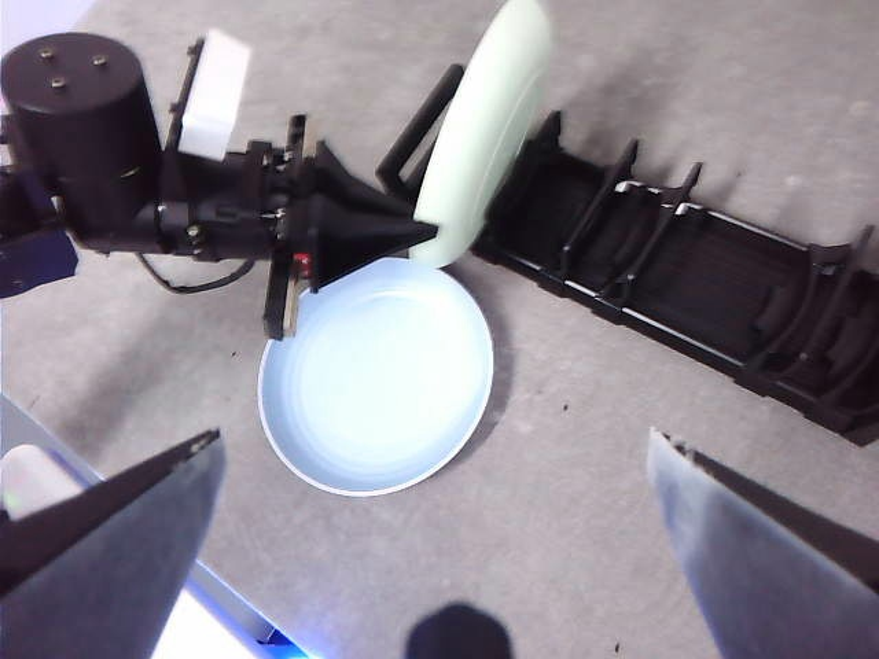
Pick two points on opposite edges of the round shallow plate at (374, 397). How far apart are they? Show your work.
Physical span ≈ 19.9 cm
Edge pixels: (266, 429), (487, 332)
Span in pixels = √((487 − 266)² + (429 − 332)²) = 241 px
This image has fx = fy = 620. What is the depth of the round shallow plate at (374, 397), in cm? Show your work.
Distance from the camera = focal length × physical span ÷ span in pixels = 620 × 19.9 ÷ 241 = 51.2 cm
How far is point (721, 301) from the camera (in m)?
0.474
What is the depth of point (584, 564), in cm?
43.9
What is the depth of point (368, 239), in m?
0.373
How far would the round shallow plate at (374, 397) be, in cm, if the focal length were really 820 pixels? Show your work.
Distance from the camera = focal length × physical span ÷ span in pixels = 820 × 19.9 ÷ 241 = 67.7 cm
